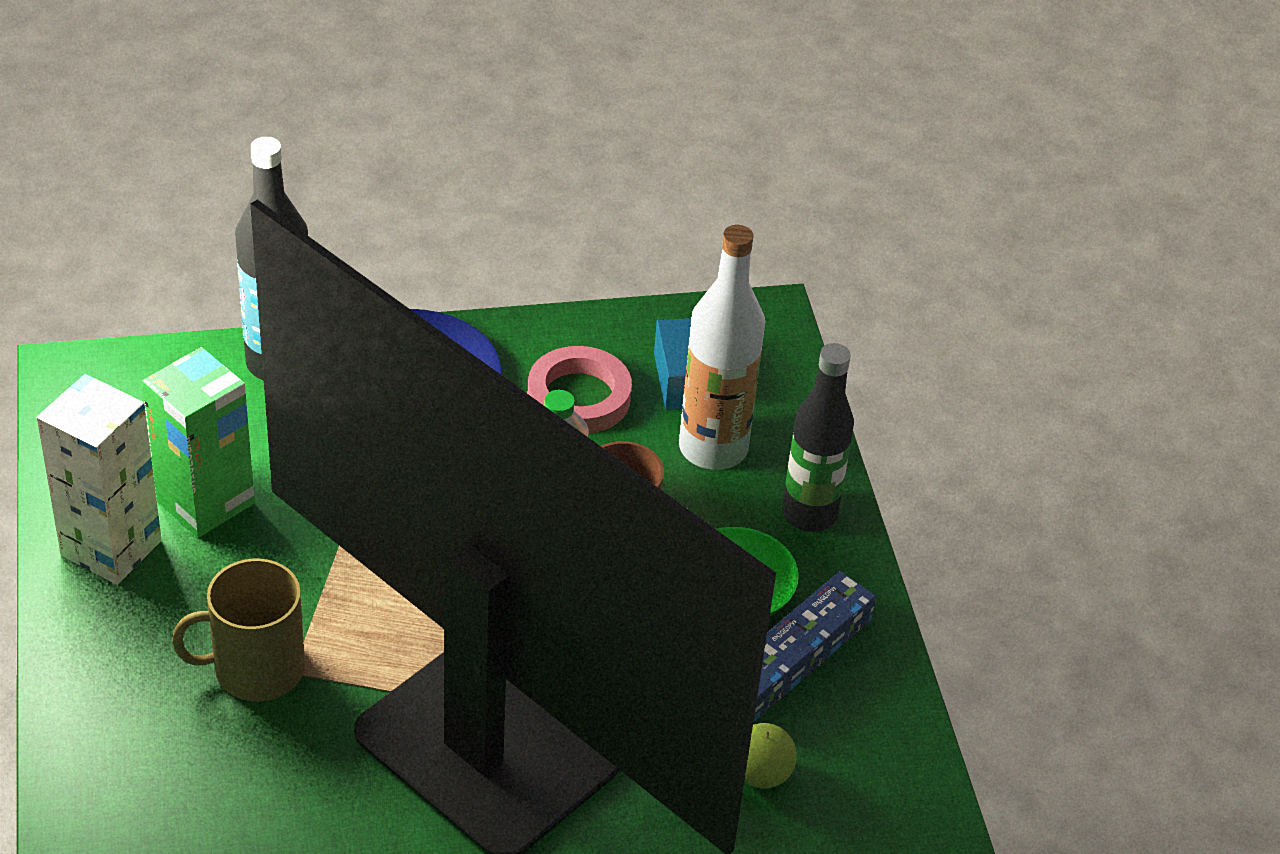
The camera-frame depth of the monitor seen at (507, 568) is 2.06 metres.
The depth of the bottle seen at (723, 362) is 2.44 metres.
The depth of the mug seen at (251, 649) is 2.24 metres.
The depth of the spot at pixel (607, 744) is 2.10 metres.
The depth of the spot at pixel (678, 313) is 2.72 metres.
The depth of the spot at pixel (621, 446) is 2.41 metres.
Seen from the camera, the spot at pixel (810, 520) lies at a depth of 2.49 metres.
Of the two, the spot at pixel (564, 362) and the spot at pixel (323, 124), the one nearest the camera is the spot at pixel (564, 362).
